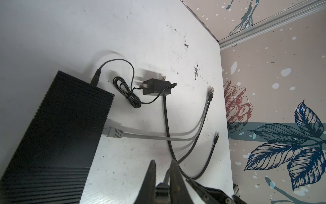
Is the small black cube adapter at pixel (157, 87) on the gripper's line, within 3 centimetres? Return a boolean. True
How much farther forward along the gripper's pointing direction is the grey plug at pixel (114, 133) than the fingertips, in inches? 2.7
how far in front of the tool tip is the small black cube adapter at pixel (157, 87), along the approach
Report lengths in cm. 14.1
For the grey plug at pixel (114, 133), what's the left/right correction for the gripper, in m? 0.068 to the left
